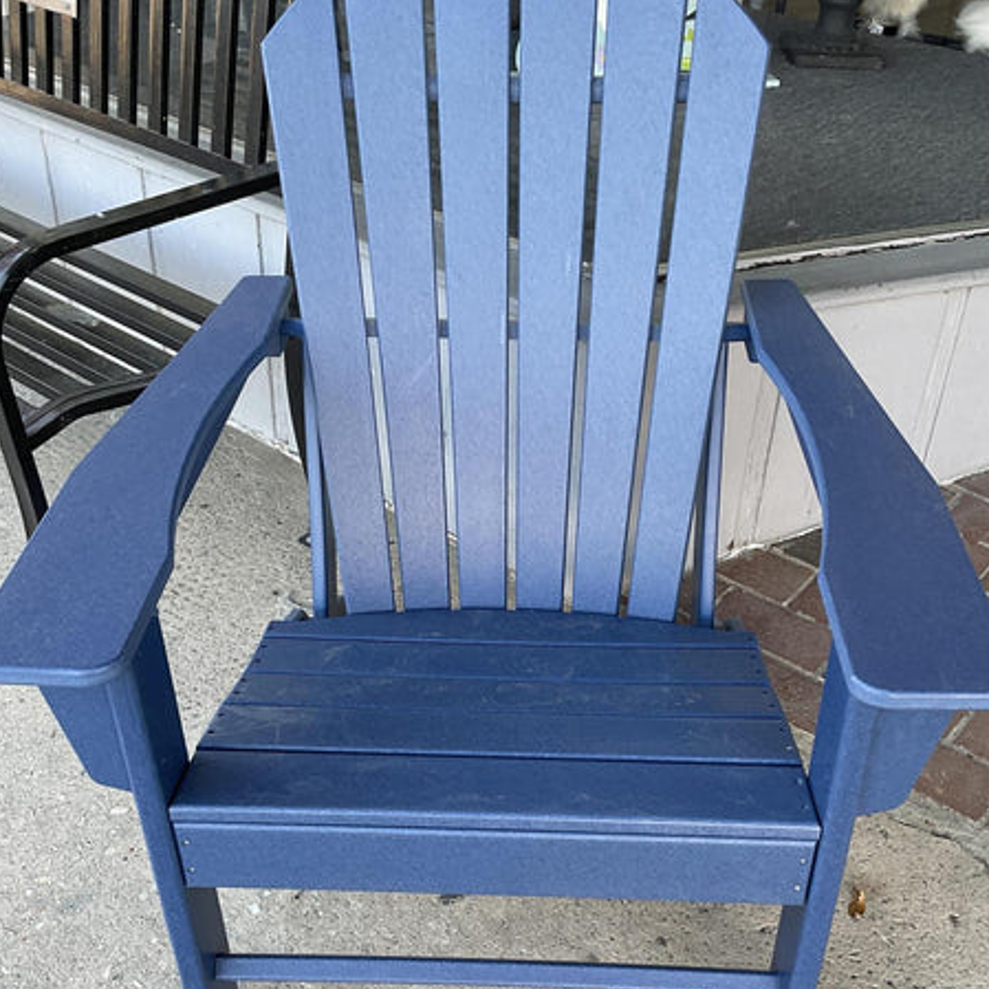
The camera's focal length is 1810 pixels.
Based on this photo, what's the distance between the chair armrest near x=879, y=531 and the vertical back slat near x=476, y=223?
About 54 cm.
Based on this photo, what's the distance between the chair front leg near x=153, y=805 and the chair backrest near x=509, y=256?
About 72 cm.
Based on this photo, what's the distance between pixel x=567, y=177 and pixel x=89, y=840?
About 91 cm.
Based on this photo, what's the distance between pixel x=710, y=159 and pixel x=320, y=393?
About 45 cm.
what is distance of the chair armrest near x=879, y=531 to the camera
About 151 cm.
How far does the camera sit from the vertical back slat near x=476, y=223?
About 179 cm.
